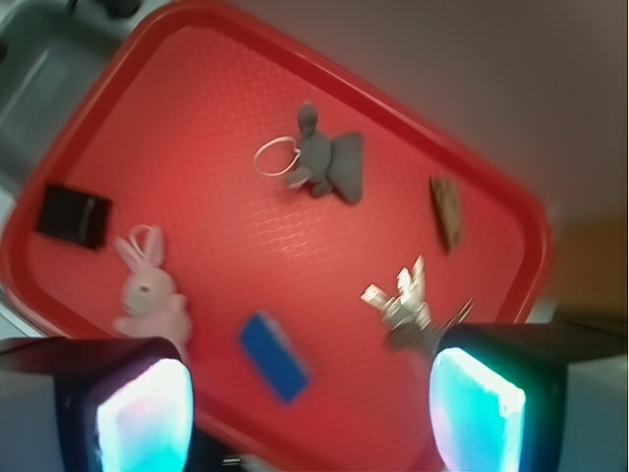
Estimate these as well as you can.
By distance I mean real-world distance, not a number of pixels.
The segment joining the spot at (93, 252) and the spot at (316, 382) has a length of 21 cm.
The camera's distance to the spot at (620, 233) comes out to 22 cm.
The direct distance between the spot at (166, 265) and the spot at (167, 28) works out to 21 cm.
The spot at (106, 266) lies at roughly 26 cm from the camera.
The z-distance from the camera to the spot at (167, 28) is 27 cm.
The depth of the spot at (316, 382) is 27 cm.
